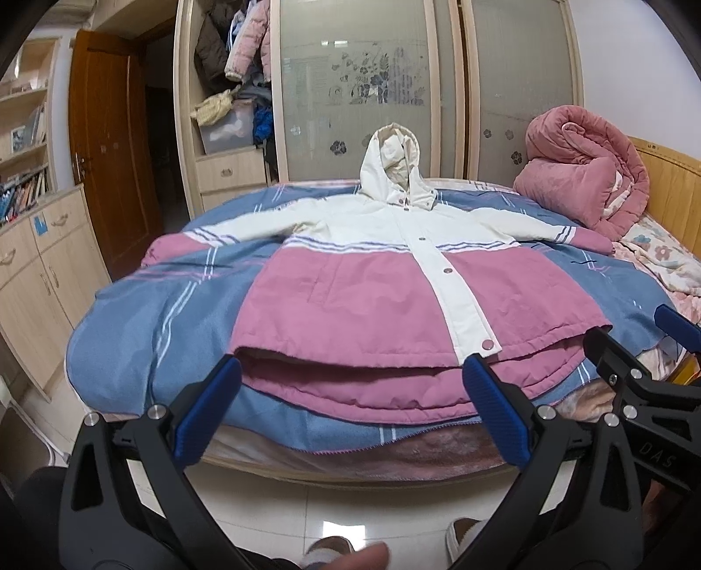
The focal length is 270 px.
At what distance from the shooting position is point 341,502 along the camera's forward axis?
0.50m

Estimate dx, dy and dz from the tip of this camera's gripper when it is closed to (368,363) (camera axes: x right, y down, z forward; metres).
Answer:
(0.018, 0.053, 0.138)

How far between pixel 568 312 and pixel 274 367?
1.351 ft

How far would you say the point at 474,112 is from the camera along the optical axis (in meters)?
1.10

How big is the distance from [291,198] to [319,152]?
50.3 centimetres

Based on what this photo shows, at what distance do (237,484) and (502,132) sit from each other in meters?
1.87

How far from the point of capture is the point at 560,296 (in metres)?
0.33

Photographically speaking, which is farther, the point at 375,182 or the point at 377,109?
the point at 377,109

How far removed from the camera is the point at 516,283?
368 millimetres

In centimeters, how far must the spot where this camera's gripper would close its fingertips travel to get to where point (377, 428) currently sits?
18.0

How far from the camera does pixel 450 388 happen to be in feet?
0.87

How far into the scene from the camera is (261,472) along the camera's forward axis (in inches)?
12.90

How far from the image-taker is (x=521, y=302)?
33.5 centimetres

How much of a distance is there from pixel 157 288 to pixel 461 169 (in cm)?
144.1

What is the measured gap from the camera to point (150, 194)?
181.0 cm

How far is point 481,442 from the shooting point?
0.27 meters

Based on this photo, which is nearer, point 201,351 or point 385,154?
point 201,351

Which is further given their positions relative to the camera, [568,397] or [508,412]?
[568,397]

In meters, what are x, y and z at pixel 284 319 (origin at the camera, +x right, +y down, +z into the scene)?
(-0.078, 0.048, 0.305)

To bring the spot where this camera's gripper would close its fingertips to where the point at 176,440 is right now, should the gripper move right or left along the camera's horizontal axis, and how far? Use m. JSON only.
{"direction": "left", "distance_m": 0.051}

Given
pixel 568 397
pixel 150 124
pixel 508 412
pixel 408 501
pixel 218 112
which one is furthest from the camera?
pixel 150 124

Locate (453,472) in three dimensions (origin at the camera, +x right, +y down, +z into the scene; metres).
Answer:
(0.148, 0.281, 0.295)

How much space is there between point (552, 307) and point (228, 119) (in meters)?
1.58

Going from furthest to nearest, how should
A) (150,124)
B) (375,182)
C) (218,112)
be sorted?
(150,124) > (218,112) > (375,182)

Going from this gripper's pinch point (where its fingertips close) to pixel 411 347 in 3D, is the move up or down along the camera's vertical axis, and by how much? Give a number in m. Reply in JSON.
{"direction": "down", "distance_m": 0.043}

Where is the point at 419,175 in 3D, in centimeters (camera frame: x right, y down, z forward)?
(20.7, -31.0, 75.5)

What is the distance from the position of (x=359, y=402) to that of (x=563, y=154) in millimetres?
1177
